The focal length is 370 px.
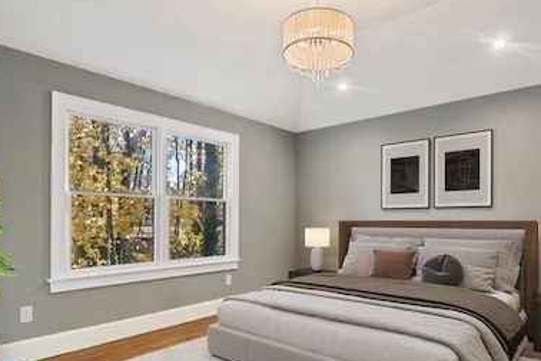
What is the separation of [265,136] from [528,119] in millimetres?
3240

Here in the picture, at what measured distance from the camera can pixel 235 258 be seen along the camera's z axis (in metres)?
4.93

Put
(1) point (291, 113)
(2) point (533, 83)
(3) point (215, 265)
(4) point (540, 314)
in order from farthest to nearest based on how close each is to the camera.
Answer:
(1) point (291, 113) → (3) point (215, 265) → (2) point (533, 83) → (4) point (540, 314)

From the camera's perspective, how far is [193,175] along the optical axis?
470cm

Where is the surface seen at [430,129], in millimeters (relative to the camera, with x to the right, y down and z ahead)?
(1968, -594, 4587)

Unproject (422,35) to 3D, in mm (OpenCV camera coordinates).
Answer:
(1567, -1448, 3942)

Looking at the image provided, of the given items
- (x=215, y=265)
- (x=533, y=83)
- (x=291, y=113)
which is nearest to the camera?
(x=533, y=83)

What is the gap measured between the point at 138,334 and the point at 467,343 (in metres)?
3.19

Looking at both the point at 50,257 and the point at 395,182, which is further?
the point at 395,182

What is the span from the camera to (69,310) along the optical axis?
135 inches

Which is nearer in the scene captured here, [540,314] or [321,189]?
[540,314]

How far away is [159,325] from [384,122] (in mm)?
3766

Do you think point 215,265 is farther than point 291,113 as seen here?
No

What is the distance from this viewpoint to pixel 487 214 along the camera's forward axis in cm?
404

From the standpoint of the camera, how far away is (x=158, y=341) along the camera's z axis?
3.58 meters

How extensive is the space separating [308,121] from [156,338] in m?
3.64

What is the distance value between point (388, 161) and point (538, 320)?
8.14 feet

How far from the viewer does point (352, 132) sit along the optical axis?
536 cm

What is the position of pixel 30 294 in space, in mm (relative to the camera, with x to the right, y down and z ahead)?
(-2056, 1000, 3228)

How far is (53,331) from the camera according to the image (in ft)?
10.8

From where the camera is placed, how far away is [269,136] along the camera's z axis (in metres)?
5.63

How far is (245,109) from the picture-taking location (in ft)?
16.8

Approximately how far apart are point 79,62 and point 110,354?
2.69 m
